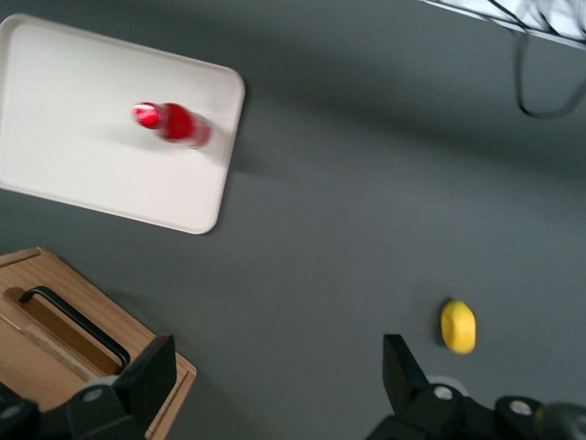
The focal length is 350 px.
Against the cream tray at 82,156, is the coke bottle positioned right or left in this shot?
right
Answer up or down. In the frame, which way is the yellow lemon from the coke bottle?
down
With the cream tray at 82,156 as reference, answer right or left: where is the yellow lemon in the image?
right
